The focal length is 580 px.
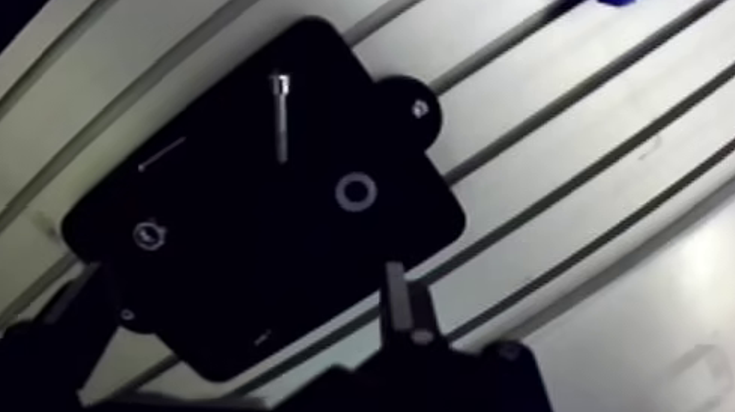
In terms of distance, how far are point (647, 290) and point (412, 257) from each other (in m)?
0.178

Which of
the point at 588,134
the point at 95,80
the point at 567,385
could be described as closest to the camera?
the point at 95,80

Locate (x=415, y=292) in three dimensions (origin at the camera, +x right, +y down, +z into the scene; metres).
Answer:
(0.013, 0.023, 0.152)

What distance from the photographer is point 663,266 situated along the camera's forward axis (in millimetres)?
364

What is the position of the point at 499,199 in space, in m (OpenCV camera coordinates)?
(0.080, -0.004, 0.343)

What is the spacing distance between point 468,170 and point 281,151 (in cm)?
11.0

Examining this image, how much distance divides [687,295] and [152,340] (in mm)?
384

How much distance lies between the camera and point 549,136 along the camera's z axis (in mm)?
329

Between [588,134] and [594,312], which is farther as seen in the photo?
[594,312]

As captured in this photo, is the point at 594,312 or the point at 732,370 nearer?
the point at 594,312

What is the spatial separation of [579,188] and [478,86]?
95 mm

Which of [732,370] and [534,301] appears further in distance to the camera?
[732,370]

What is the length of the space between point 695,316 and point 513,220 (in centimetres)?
17.9

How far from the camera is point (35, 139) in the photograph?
301 millimetres

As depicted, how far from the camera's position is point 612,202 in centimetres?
35.0

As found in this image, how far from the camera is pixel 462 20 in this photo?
0.974 ft

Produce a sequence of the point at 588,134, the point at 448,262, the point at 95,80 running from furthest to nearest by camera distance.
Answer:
the point at 448,262
the point at 588,134
the point at 95,80

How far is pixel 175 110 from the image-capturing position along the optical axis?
0.999 feet

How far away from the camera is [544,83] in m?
0.314

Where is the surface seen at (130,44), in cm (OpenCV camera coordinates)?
(-12.8, -8.8, 28.6)

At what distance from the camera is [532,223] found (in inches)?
13.87

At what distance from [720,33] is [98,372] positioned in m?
0.485

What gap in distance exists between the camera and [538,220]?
35.2 cm
